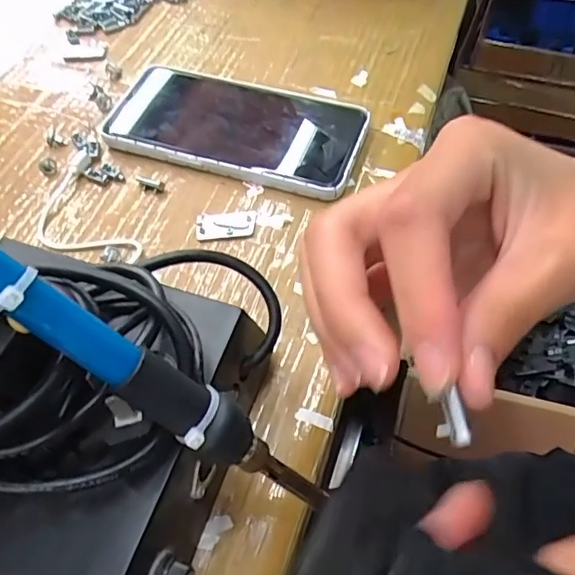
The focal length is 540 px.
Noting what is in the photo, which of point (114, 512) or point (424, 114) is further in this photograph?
point (424, 114)

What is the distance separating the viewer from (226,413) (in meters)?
0.184

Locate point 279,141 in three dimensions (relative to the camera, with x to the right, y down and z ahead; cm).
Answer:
(-0.5, -9.2, 33.7)

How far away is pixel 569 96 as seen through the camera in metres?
0.851

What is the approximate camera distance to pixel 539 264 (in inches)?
5.52

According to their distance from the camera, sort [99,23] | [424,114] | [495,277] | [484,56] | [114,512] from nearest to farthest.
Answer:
[495,277]
[114,512]
[424,114]
[99,23]
[484,56]

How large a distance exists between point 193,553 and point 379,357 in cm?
14.7

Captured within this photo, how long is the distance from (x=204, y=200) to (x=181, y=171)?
2.9 cm

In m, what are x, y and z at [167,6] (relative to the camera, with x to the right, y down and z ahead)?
(-0.101, -0.236, 0.450)

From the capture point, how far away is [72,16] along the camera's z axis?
17.45 inches

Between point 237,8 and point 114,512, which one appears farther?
point 237,8

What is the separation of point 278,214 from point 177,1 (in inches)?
9.97

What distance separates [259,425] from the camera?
0.834 ft

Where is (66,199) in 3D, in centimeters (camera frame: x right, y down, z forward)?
(-13.8, -5.5, 33.6)

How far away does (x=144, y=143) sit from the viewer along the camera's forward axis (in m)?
0.342

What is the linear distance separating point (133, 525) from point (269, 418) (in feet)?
0.275

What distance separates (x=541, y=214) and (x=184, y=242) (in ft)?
0.688

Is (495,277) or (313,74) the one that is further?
(313,74)

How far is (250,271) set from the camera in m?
0.244

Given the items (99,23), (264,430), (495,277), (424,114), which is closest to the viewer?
(495,277)

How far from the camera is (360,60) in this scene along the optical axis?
1.320 feet

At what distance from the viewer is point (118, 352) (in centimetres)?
16.3

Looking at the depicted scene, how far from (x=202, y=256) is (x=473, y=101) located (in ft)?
2.680
